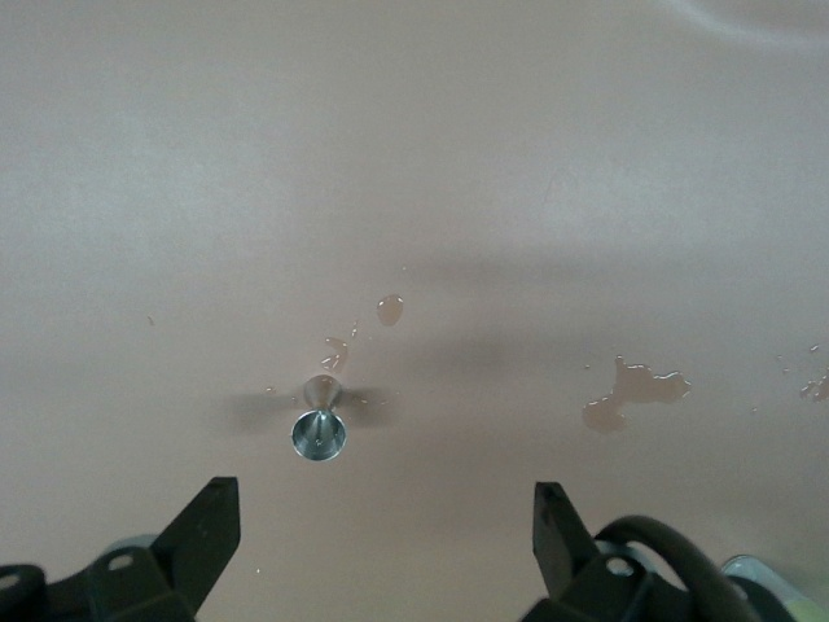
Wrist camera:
- I'm aiming for the metal jigger: left or right from here?
- left
